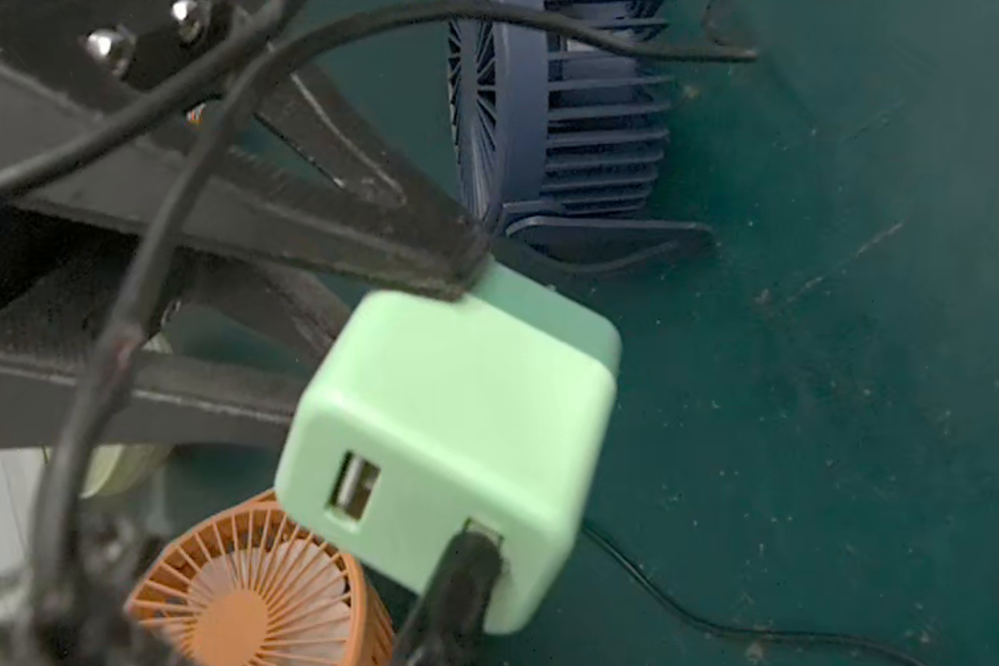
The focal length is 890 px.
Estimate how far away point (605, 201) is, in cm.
35.8
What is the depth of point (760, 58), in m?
0.381
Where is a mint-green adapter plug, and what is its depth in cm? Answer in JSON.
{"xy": [456, 398], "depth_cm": 11.8}
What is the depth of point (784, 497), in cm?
33.9
